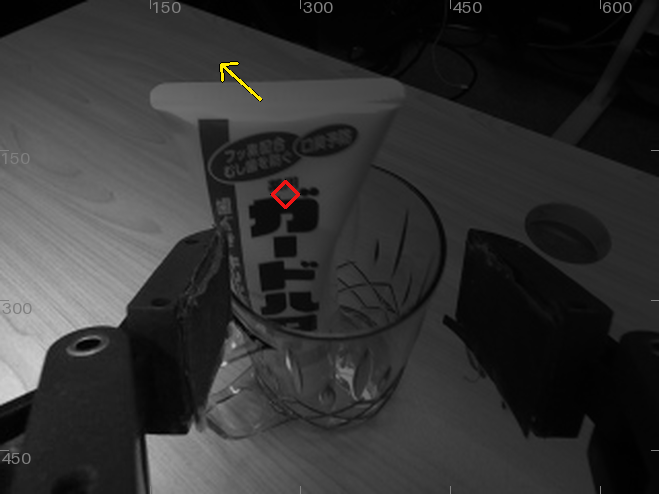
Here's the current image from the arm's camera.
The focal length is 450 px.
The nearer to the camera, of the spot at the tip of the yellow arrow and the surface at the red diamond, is the surface at the red diamond.
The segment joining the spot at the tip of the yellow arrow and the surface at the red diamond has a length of 34.1 cm.
